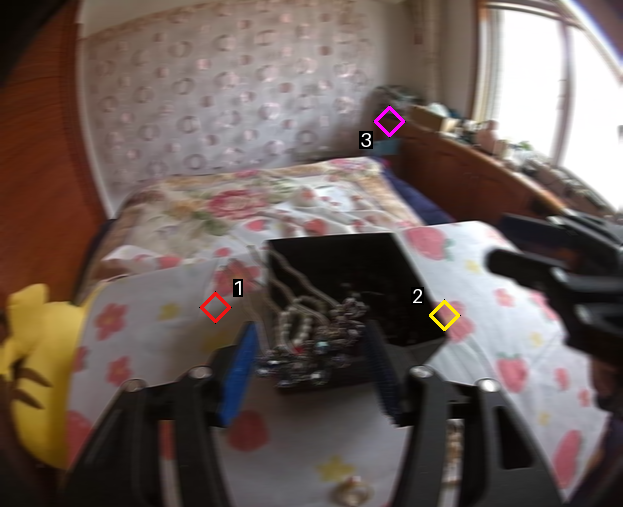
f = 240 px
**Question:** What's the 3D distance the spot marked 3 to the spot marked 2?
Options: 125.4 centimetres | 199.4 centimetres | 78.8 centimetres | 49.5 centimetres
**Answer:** 199.4 centimetres

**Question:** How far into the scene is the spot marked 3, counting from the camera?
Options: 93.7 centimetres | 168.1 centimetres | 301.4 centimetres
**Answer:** 168.1 centimetres

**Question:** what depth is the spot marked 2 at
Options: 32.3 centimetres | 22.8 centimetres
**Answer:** 22.8 centimetres

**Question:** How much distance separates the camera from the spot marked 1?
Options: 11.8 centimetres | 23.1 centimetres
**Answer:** 23.1 centimetres

